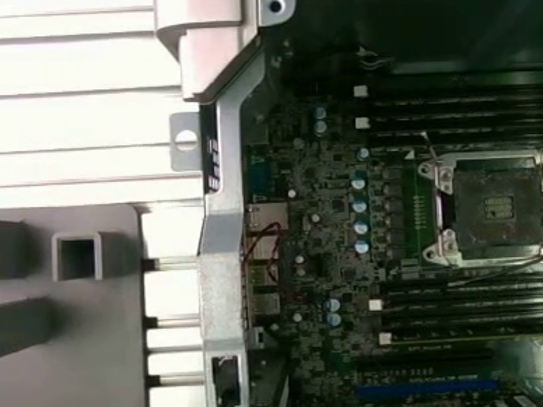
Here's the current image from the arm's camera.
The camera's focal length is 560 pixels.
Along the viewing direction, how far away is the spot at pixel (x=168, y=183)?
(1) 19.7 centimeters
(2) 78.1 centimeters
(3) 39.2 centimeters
3
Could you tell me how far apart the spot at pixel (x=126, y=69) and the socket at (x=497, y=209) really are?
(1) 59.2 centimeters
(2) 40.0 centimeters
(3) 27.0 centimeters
3
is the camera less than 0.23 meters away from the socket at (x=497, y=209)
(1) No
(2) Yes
1
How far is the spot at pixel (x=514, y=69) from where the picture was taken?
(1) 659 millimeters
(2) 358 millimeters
2
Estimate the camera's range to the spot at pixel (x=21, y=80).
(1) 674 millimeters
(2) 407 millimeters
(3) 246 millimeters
2
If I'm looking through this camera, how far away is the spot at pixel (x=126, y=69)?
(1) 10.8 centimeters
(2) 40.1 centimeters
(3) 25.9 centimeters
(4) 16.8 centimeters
2
